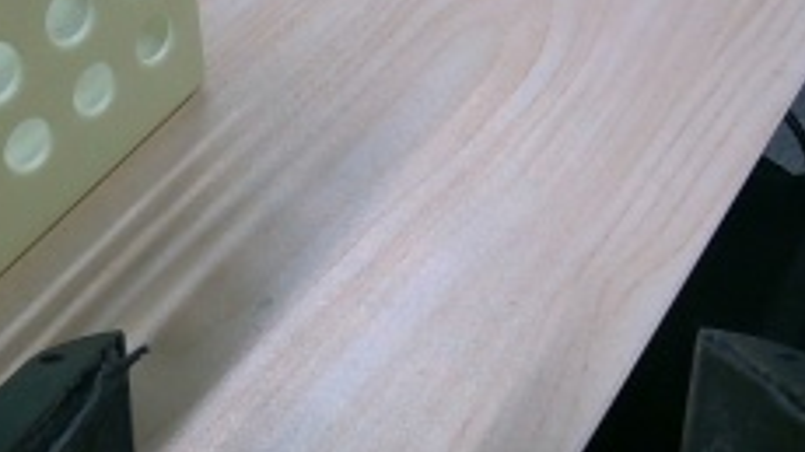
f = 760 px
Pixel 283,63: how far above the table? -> Its height is 0 inches.
